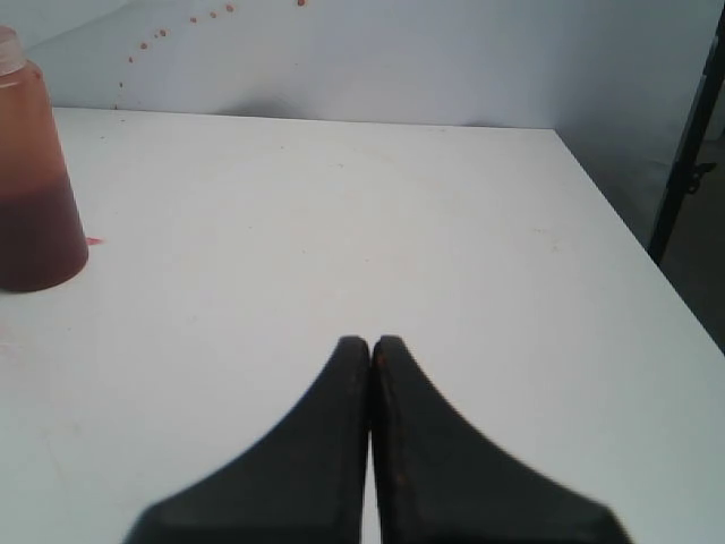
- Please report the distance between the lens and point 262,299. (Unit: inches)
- That's 16.1 inches.
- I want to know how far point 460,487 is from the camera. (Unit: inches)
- Maybe 2.4 inches.
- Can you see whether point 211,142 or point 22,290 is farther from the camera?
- Point 211,142 is further.
